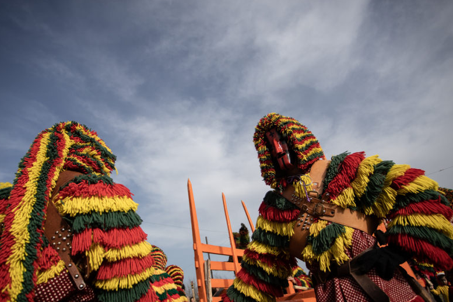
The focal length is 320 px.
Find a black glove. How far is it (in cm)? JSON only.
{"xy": [383, 260], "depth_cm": 121.9}
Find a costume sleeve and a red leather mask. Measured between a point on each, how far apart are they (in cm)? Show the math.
Costume sleeve: at (264, 263), depth: about 151.0 cm
Red leather mask: at (279, 150), depth: about 168.9 cm
Gap across the image: about 56.1 cm
Depth gap = 168.9 - 151.0 = 17.9 cm
Distance = sqrt(gap across the image^2 + depth gap^2) = sqrt(56.1^2 + 17.9^2) = 58.9 cm
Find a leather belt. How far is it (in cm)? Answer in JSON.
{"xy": [321, 210], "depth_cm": 139.4}
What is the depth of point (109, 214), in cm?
106.0
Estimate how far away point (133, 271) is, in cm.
103.2
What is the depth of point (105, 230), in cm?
104.6
